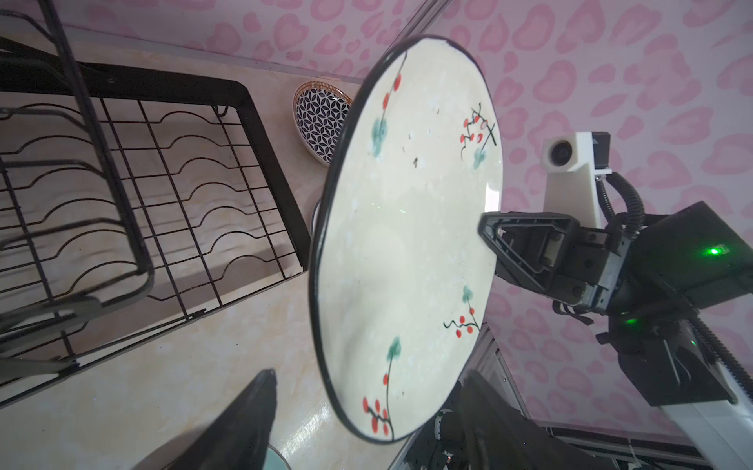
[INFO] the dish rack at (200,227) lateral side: Left
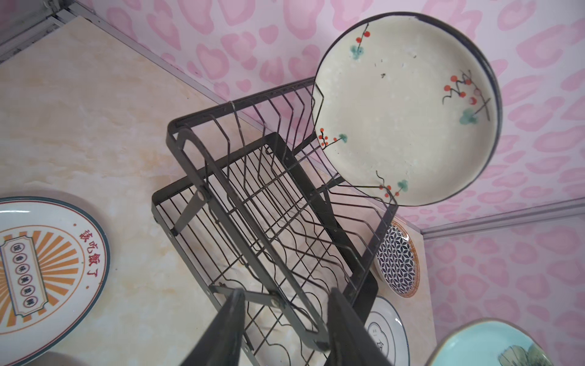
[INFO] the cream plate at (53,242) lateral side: Left
